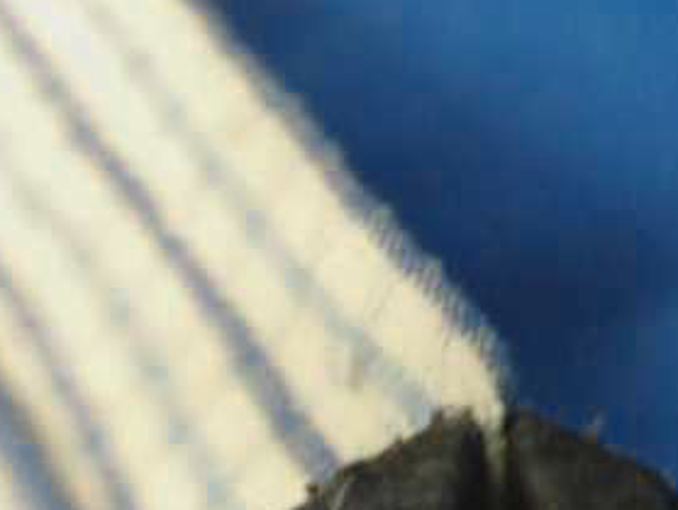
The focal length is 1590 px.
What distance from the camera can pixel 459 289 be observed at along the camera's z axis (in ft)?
0.82

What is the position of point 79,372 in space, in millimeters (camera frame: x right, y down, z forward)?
(-37, 17, 230)

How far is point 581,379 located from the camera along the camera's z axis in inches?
9.64

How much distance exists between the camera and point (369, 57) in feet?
0.86

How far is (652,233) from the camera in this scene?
249mm

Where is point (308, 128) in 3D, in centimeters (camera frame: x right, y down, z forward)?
(-0.5, -2.0, 26.0)

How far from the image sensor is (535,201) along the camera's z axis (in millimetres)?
253

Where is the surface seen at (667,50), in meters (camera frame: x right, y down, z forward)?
(0.053, -0.033, 0.255)

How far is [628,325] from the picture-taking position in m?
0.25

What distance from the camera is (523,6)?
0.857ft

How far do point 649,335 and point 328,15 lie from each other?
75mm

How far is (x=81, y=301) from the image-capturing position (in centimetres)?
23.2

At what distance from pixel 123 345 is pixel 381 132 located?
0.190ft

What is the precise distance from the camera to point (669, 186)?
250mm

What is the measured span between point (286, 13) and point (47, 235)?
5.9cm
